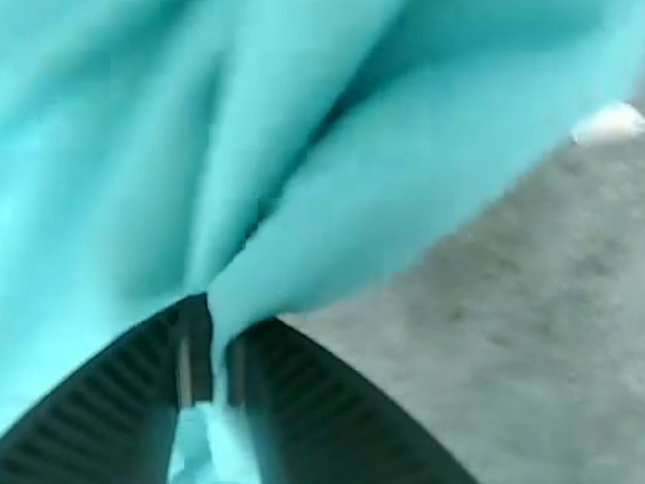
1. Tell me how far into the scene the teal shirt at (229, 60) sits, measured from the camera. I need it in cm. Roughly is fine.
14 centimeters.
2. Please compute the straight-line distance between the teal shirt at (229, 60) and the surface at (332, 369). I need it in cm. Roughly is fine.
7 centimeters.
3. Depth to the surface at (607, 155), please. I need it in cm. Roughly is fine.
18 centimeters.
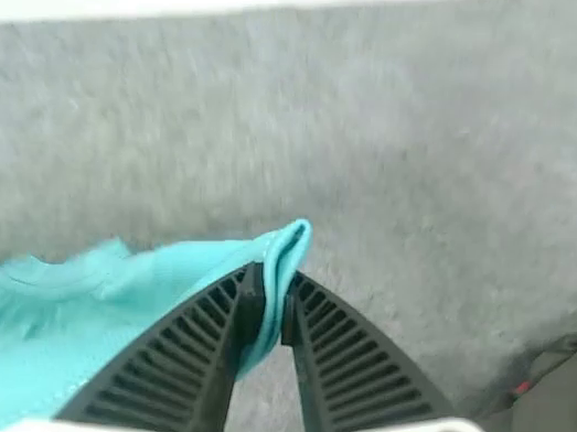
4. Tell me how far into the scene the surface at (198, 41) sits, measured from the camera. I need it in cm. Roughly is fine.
41 centimeters.
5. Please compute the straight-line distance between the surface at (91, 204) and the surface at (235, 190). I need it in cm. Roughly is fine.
10 centimeters.
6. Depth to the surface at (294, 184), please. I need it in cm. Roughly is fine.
37 centimeters.
